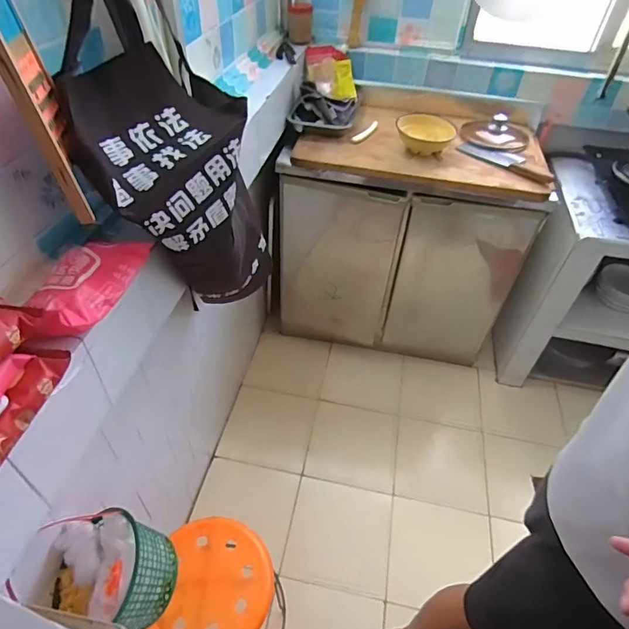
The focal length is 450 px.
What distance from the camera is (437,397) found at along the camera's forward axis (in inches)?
65.48

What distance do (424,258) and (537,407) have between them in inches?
30.10

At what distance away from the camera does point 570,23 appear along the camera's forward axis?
1494 mm

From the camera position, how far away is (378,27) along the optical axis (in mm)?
1502

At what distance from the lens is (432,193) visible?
51.20 inches

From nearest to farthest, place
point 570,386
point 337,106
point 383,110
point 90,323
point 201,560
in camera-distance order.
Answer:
point 90,323 < point 201,560 < point 337,106 < point 383,110 < point 570,386

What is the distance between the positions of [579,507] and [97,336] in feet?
1.995

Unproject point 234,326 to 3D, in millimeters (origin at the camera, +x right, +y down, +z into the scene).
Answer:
(-285, 43, 1598)

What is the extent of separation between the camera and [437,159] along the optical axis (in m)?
1.318

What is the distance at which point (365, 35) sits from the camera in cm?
151.4

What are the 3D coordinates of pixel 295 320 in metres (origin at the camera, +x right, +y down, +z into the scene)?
(-0.074, 0.024, 1.740)

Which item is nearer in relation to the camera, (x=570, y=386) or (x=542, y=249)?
(x=542, y=249)

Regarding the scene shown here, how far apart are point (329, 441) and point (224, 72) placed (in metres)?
1.171

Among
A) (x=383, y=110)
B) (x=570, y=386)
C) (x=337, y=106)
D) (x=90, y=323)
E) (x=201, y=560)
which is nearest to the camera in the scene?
(x=90, y=323)

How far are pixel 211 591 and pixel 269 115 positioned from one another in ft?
3.771

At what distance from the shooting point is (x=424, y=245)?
4.979ft

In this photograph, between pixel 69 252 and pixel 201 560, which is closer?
pixel 69 252

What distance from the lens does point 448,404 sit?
1649 millimetres

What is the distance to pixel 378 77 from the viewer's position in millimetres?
1535

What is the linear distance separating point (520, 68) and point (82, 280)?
148.6cm

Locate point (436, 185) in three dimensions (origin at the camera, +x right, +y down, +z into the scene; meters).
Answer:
(0.345, -0.364, 1.263)

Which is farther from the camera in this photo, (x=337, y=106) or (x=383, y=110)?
(x=383, y=110)

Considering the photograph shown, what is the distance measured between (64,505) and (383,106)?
1446mm
